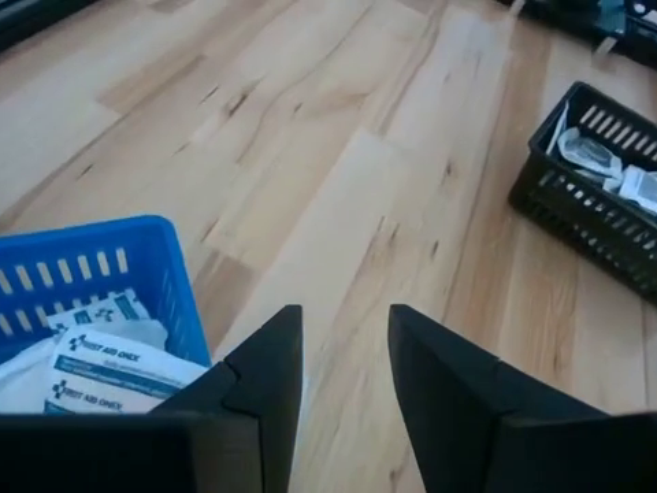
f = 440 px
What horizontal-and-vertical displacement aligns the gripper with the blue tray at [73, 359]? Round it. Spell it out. Left by nine centimetres, then down by three centimetres.
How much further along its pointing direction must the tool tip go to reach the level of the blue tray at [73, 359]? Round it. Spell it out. Three centimetres.
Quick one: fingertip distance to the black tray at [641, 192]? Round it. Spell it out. Twenty-eight centimetres.
